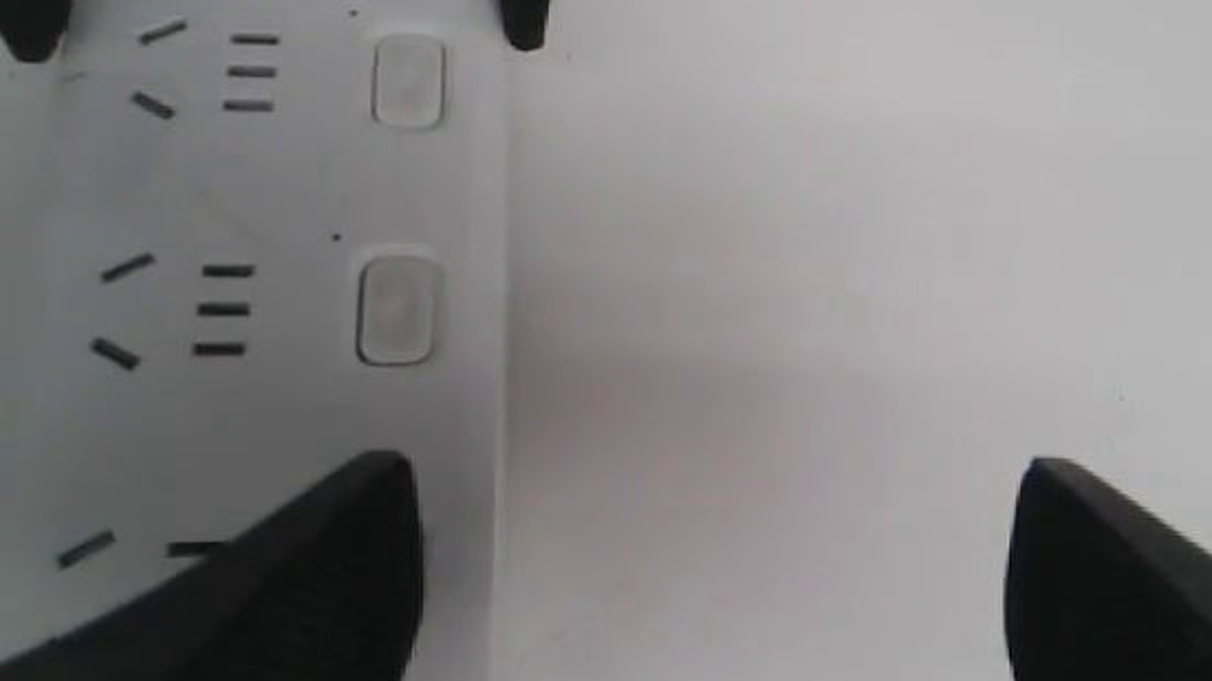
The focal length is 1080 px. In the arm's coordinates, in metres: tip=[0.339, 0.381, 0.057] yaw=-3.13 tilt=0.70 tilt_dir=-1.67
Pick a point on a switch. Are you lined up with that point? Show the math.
Switch: at (399, 287)
Spot straight below the gripper: (662, 612)
Error right in the picture ~ -0.044 m
Error up in the picture ~ 0.047 m
Picture right, in the arm's axes = (cos(yaw), sin(yaw)) = (cos(-3.13), sin(-3.13)) = (-1.000, -0.012)
Picture up, in the arm's axes = (-sin(yaw), cos(yaw)) = (0.012, -1.000)
Move = error right * picture right + error up * picture up = -0.044 * (-1.000, -0.012) + 0.047 * (0.012, -1.000) = (0.045, -0.046) m
Goal = tip + move = (0.339, 0.381) + (0.045, -0.046) = (0.384, 0.335) m
Length of the move = sqrt(0.045**2 + (-0.046)**2) = 0.064 m
Lined up (within 0.02 m)? 0.064 >= 0.02, so no
